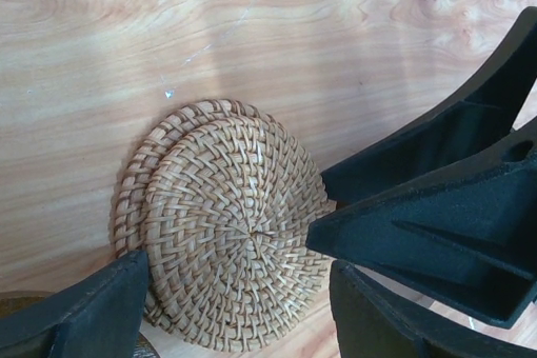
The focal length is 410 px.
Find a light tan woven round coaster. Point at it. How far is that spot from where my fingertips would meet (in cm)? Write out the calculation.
Where the fingertips would meet: pixel (236, 263), depth ≈ 14.9 cm
Light tan woven round coaster: pixel (237, 192), depth ≈ 17.1 cm
Ahead = object depth − fingertip depth = 17.1 − 14.9 = 2.2 cm
Right of the fingertips ≈ 0.0 cm
Down from the fingertips ≈ -2.7 cm
Total distance = √(ahead² + right² + down²) = √(2.2² + 0.0² + (-2.7)²) = 3.5 cm
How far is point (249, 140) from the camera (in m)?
0.174
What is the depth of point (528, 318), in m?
0.385
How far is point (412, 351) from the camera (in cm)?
7.6
